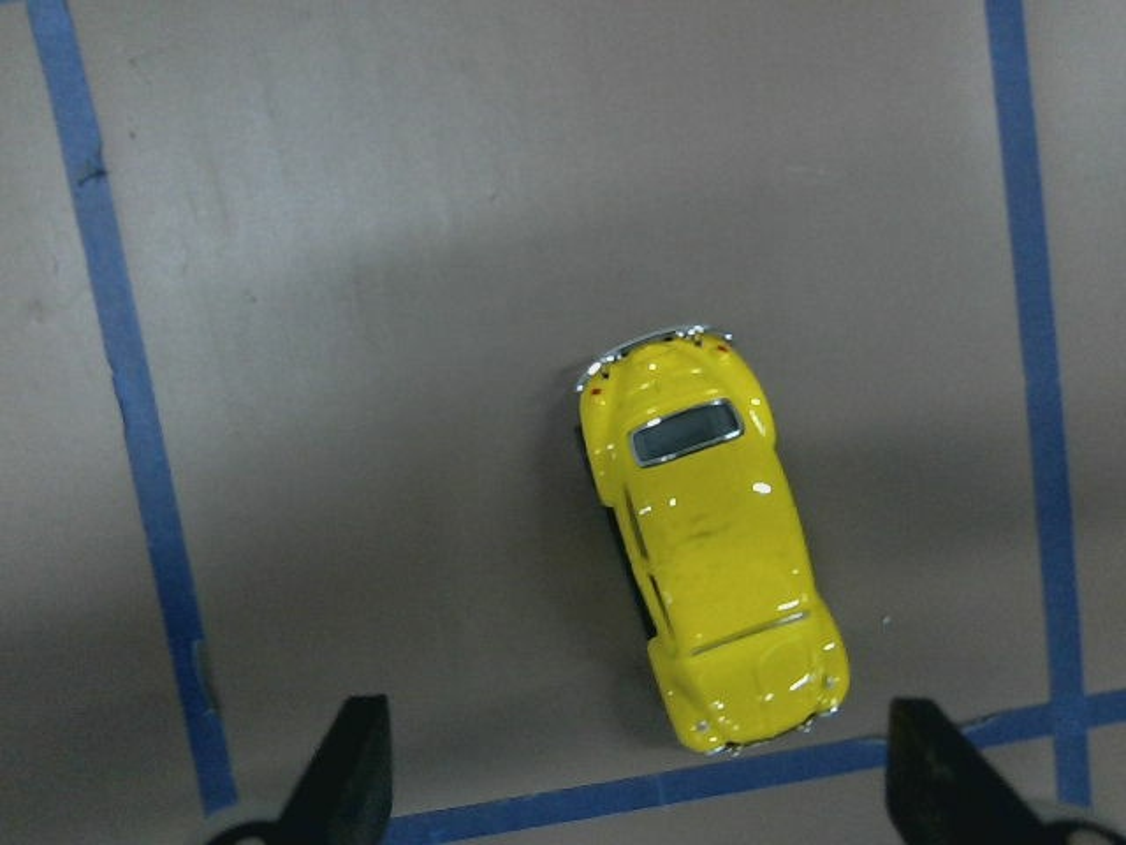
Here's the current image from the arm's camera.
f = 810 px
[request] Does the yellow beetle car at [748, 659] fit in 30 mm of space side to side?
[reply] no
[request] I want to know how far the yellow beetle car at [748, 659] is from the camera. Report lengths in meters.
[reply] 0.199 m
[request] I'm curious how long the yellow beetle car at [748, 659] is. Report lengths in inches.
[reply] 4.1 in
